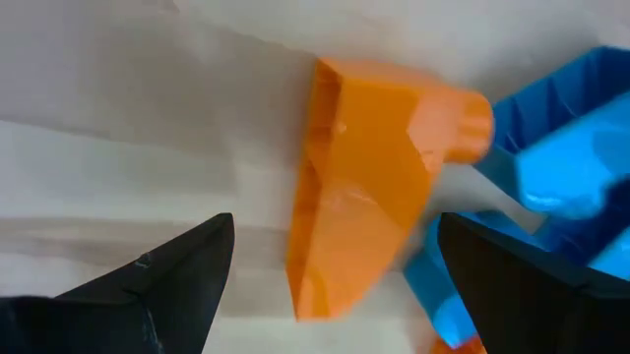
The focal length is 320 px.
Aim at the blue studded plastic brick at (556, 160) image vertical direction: up
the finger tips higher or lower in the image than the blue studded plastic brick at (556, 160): lower
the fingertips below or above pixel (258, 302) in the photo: above
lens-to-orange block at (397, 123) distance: 9.0 centimeters
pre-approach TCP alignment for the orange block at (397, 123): 1.3 centimeters to the right / 3.7 centimeters up
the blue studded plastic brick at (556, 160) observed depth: 11.1 centimeters
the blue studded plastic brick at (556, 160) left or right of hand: right
